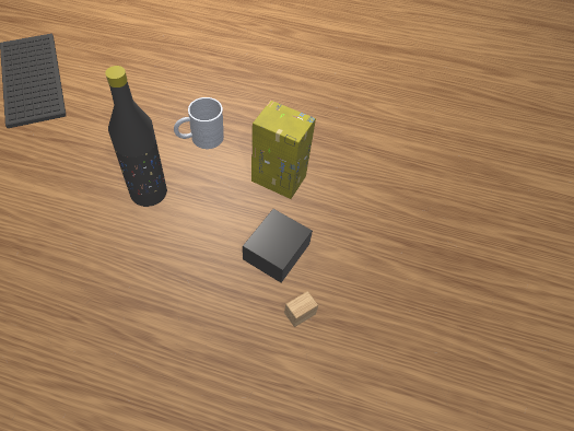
1. From the box near (277, 245), how far is the mug near (203, 129), in mm? No need to be exact. Say it as you would aloud.
three hundred ten millimetres
2. Need depth of the mug near (203, 129) from the camera. (in mm) No need to be exact. Say it as you would aloud.
nine hundred ninety-eight millimetres
3. I'm trying to figure out how much farther back the keyboard near (31, 81) is than the box near (277, 245). Any idea, in mm? No need to be exact. Say it as you would aloud.
two hundred forty-four millimetres
4. Find the distance between the block near (301, 309) and the camera. (in mm) No need to be exact. Say it as you would aloud.
eight hundred ten millimetres
5. Is the spot at pixel (256, 249) farther from the camera than the spot at pixel (196, 126), or is it the other way around?
the spot at pixel (196, 126)
6. What depth would a depth sensor at the camera report for the spot at pixel (65, 111), in mm? No need to be exact. Say it as you would aloud.
one thousand sixty-nine millimetres
